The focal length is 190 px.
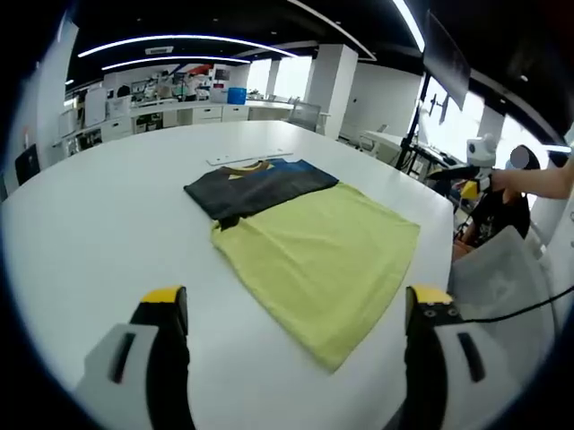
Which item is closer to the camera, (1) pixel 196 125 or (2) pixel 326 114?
(1) pixel 196 125

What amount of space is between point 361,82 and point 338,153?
16.594 feet

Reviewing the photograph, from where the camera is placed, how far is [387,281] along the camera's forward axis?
0.240 meters

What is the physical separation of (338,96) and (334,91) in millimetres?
220

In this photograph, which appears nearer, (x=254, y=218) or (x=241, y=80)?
(x=254, y=218)

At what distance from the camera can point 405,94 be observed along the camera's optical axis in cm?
352.4

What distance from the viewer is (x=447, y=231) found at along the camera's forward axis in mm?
406

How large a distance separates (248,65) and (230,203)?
805.7cm

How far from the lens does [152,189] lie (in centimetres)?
31.7

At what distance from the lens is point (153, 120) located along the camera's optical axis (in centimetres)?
320.8

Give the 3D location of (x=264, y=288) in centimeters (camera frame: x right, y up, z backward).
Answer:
(-3.5, -9.1, -20.3)

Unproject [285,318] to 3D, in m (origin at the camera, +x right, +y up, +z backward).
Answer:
(-0.009, -0.115, -0.177)

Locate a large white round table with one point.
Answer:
[81, 224]

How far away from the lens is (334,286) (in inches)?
8.81

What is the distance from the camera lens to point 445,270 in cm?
27.4

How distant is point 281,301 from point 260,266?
0.054 m

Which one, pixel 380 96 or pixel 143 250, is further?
pixel 380 96

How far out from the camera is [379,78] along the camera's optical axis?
12.445ft
